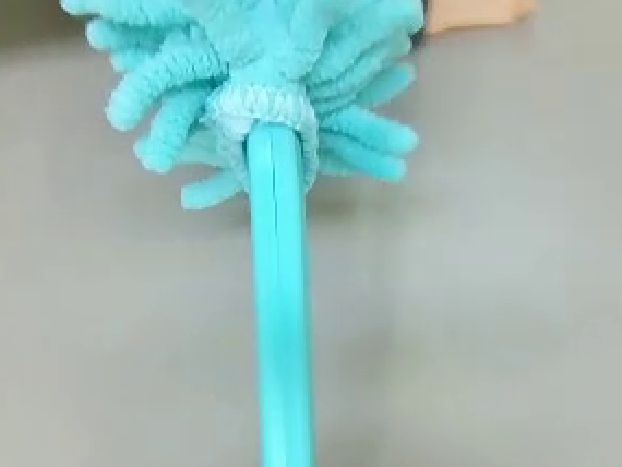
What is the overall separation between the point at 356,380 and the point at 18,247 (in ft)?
0.42

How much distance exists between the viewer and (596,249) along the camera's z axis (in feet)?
0.85

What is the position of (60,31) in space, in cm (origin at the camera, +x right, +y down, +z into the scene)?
(-9.3, -7.7, 27.9)

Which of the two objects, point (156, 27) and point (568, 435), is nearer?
point (156, 27)

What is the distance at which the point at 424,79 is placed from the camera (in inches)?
10.63

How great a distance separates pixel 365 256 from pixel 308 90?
12.3 cm

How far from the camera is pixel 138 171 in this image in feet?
0.89

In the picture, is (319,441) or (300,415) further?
(319,441)

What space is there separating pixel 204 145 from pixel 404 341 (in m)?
0.13

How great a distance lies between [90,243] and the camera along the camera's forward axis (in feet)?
0.88

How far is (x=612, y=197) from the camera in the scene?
0.858ft

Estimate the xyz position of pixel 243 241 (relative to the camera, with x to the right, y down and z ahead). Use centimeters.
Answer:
(-2.3, 0.2, 26.5)

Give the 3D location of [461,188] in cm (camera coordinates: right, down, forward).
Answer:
(5.1, -1.6, 26.4)

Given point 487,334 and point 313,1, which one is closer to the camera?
point 313,1

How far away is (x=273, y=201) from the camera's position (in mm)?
136

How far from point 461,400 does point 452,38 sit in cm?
12.5

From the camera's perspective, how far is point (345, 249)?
263mm

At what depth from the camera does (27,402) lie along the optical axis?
261 millimetres

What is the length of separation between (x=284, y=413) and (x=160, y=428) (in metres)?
0.14

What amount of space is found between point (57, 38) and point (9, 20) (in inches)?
0.91

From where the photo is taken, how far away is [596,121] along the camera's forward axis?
0.27 m
